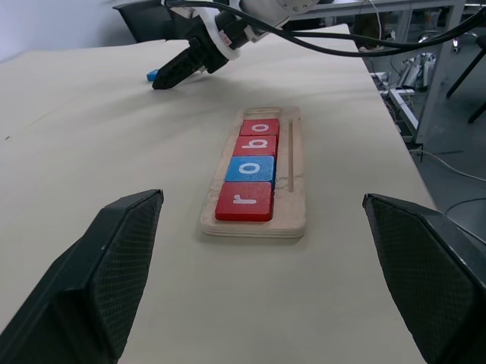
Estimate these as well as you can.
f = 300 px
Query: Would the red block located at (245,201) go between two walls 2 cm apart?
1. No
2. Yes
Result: 1
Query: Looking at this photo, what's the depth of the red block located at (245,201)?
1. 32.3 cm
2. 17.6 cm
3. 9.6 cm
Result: 2
